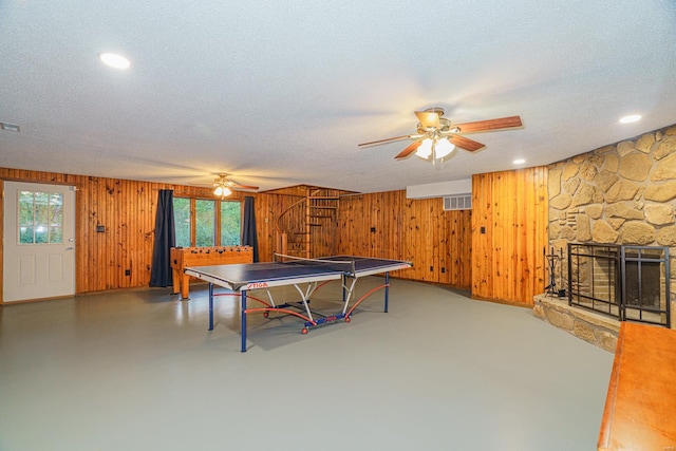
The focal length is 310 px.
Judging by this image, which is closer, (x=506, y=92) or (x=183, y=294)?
(x=506, y=92)

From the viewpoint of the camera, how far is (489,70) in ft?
6.20

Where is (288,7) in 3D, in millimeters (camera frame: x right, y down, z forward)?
(-216, -959, 1365)

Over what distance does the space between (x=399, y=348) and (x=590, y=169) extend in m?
3.24

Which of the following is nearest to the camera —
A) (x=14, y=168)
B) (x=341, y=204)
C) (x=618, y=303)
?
(x=618, y=303)

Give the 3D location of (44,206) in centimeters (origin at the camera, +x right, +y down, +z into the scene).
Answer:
(-503, -33, 531)

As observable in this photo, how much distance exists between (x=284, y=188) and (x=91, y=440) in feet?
19.4

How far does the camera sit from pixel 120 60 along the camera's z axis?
1780 millimetres

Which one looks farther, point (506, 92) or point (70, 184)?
point (70, 184)

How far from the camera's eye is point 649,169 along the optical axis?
3133 mm

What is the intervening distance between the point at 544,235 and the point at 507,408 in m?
3.35

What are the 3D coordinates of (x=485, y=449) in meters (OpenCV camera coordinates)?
(0.85, 1.29, 1.79)

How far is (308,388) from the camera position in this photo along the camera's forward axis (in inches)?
96.3

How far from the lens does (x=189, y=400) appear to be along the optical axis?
2.26 meters

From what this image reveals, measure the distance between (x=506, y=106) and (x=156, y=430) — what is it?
3.35 meters

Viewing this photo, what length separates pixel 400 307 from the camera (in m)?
4.95

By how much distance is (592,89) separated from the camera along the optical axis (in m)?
2.14

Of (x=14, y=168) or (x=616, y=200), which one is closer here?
(x=616, y=200)

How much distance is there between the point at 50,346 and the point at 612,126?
19.6ft

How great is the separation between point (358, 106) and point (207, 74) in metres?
1.10

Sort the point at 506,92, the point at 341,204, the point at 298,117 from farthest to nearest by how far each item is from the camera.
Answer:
the point at 341,204
the point at 298,117
the point at 506,92

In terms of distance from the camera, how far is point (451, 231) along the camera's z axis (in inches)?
267

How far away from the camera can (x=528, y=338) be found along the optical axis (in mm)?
3518
